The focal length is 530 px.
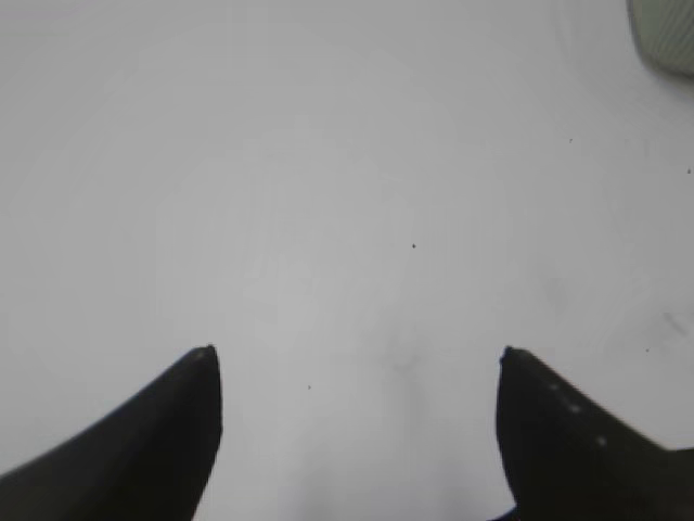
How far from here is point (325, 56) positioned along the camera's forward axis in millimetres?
408

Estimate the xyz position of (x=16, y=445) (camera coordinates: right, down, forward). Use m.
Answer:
(-0.184, 0.110, 0.295)

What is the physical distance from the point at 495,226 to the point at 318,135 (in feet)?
0.457

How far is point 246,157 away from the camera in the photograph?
1.221 ft

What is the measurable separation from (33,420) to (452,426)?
23.7 cm

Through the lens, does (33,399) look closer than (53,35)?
Yes

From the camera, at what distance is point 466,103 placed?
0.396 m

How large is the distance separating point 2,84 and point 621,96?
0.456 metres

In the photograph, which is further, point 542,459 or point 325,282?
point 325,282

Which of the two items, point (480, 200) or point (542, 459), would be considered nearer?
point (542, 459)

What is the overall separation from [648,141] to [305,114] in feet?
0.819

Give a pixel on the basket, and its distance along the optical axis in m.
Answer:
(664, 33), 0.395 m

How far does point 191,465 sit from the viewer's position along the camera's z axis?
0.332 feet

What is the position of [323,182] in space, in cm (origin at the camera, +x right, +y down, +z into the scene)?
(-1.8, -4.3, 36.7)

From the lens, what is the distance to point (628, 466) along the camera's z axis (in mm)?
73

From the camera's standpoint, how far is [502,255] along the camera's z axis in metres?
0.350

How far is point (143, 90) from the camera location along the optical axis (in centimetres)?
39.1

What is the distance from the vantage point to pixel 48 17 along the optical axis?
0.413 metres
